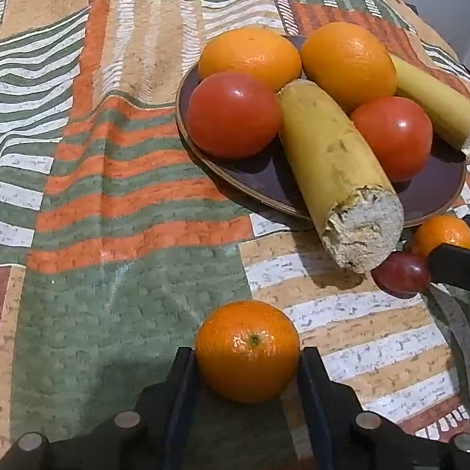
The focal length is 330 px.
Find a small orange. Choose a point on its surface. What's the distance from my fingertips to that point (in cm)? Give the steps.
Where the fingertips would meet: pixel (249, 359), depth ≈ 13.1 cm
Small orange: pixel (247, 344), depth ≈ 10.5 cm
Forward = object depth - fingertip depth = 10.5 - 13.1 = -2.6 cm
Right of the fingertips ≈ -0.1 cm
Down from the fingertips ≈ -1.2 cm
Distance = sqrt(forward^2 + right^2 + down^2) = sqrt((-2.6)^2 + (-0.1)^2 + (-1.2)^2) = 2.9 cm
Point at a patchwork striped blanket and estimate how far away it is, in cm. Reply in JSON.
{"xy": [24, 242], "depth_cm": 14.2}
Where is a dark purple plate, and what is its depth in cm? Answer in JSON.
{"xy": [262, 175], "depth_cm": 16.5}
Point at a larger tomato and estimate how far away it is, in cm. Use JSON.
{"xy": [235, 114], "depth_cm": 14.0}
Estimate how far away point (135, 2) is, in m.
0.244
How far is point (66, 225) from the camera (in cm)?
15.0
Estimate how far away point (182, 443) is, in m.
0.081
